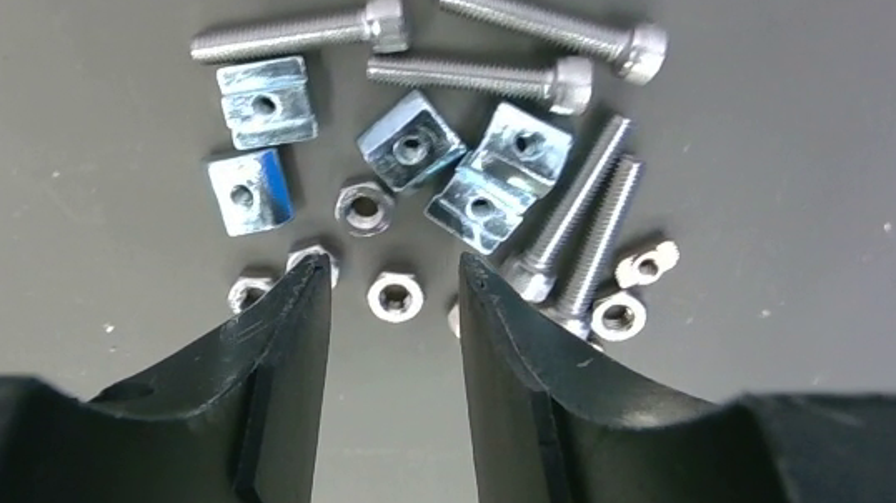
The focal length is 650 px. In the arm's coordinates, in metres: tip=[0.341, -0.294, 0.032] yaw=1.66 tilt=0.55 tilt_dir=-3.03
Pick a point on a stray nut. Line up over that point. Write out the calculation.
Stray nut: pixel (640, 268)
Where the gripper would land: (394, 242)
Error right in the image ≈ 0.061 m
Error up in the image ≈ -0.005 m
Image right, in the arm's axes = (cos(yaw), sin(yaw)) = (cos(1.66), sin(1.66)) = (-0.089, 0.996)
Image up, in the arm's axes = (-sin(yaw), cos(yaw)) = (-0.996, -0.089)
Move = error right × image right + error up × image up = 0.061 × (-0.089, 0.996) + (-0.005) × (-0.996, -0.089) = (0.000, 0.061) m
New position = tip + move = (0.341, -0.294) + (0.000, 0.061) = (0.341, -0.233) m
Length of the move = √(0.000² + 0.061²) = 0.061 m
Already lined up (within 0.02 m)? 0.061 ≥ 0.02, so no
